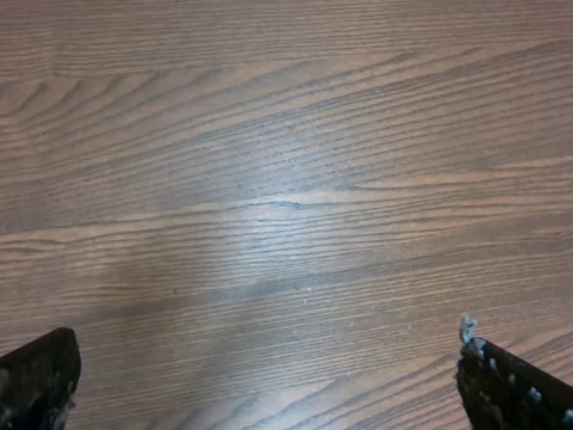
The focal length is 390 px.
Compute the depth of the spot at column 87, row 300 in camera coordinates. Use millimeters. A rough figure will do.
304 mm or so.
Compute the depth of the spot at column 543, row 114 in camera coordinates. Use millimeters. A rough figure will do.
392 mm or so.
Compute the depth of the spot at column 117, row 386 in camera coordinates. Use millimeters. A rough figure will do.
302 mm or so.
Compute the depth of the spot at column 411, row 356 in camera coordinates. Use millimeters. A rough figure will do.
346 mm or so.
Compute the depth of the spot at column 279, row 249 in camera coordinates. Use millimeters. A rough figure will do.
334 mm or so.
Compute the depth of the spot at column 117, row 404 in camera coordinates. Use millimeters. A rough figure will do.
301 mm or so.
